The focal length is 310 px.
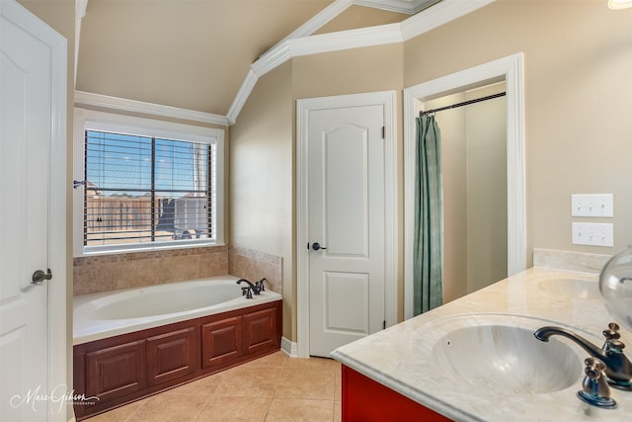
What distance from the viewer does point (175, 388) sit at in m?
2.21

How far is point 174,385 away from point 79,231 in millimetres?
1710

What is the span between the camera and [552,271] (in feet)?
5.41

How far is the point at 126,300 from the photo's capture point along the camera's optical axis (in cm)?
289

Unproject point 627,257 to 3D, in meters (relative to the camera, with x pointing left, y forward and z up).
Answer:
(-0.65, 0.64, -0.10)

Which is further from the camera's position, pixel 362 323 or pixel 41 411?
pixel 362 323

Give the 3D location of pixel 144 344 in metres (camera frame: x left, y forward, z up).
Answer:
(1.18, 2.13, -0.92)

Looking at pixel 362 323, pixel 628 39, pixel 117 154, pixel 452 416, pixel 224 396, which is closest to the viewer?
pixel 452 416

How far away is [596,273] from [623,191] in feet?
1.35

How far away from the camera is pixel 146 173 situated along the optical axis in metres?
3.31

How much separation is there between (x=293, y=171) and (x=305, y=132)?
34cm

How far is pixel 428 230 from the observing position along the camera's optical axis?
229 centimetres

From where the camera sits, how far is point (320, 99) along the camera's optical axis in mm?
2588

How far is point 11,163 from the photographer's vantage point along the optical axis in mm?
1302

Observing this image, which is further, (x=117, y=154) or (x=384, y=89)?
(x=117, y=154)

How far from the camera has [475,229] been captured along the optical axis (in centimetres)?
299

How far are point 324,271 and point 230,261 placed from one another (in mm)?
1552

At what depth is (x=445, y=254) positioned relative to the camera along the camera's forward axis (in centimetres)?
277

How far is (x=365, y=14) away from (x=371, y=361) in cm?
291

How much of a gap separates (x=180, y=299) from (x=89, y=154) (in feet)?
5.50

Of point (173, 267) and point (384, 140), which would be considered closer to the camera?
point (384, 140)

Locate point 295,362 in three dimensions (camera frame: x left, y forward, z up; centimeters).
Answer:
(17, 256, -125)

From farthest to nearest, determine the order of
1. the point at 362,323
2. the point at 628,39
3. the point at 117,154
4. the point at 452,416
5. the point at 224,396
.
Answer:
1. the point at 117,154
2. the point at 362,323
3. the point at 224,396
4. the point at 628,39
5. the point at 452,416
